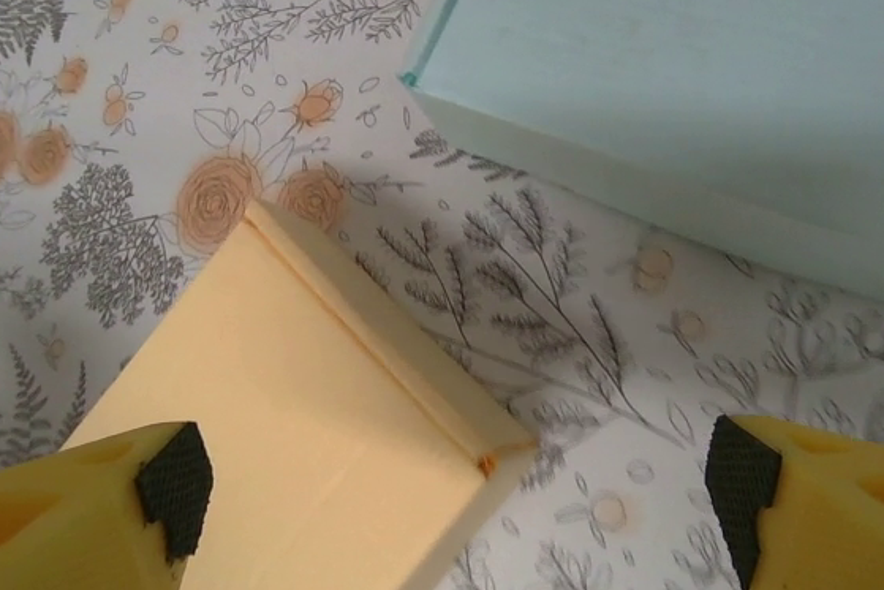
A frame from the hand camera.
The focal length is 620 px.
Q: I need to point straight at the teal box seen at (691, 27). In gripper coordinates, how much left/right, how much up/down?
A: Right by 5.7 cm, then up by 5.0 cm
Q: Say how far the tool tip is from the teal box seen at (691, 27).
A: 11.2 cm
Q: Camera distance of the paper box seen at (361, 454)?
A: 15.0 cm
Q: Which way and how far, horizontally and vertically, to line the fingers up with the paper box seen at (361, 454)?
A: Left by 2.3 cm, then down by 4.5 cm
